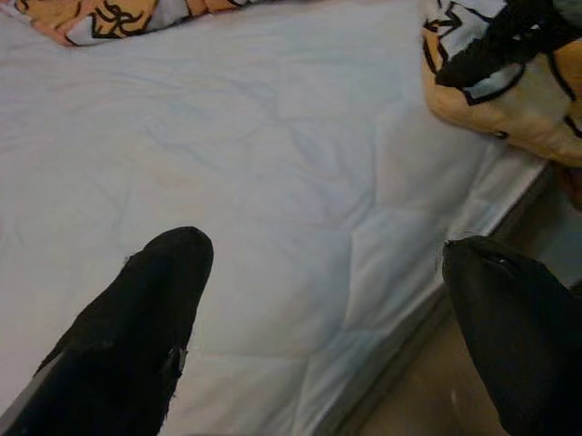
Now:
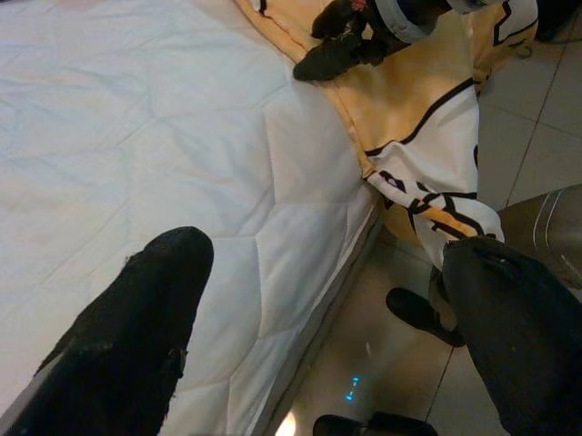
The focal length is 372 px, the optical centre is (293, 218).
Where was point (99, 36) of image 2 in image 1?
[242, 51]
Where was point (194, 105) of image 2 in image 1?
[312, 111]
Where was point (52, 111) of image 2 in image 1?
[197, 109]
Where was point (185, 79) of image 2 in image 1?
[307, 88]
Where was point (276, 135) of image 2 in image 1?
[384, 142]
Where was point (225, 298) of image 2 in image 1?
[316, 283]
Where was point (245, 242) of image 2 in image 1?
[341, 235]
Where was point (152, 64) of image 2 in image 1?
[281, 74]
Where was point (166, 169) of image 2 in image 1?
[281, 163]
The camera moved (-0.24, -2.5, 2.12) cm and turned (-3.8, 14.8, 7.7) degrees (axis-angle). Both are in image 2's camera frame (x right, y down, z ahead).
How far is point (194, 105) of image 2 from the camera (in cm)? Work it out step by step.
Same point in image 1: (312, 111)
Lens distortion: small
With the camera's turn undone = (312, 111) rotated by (3.8, -14.8, -7.7) degrees = (197, 85)
Parallax in y = 85 - 105 = -20 px
Pixels from centre = 85 - 218 = -133 px
Depth = (focal length * move down - pixels from centre * move ahead) / parallax = (372 * (-2.5) - (-133) * 2.12) / (-20) = (-930 - (-281.96)) / (-20) = -648.04 / (-20) = 32.4 cm
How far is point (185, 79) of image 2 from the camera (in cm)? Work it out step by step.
Same point in image 1: (307, 88)
Lens distortion: small
With the camera's turn undone = (307, 88) rotated by (3.8, -14.8, -7.7) degrees = (188, 61)
Parallax in y = 61 - 79 = -18 px
Pixels from centre = 61 - 218 = -157 px
Depth = (focal length * move down - pixels from centre * move ahead) / parallax = (372 * (-2.5) - (-157) * 2.12) / (-18) = (-930 - (-332.84)) / (-18) = -597.16 / (-18) = 33.2 cm
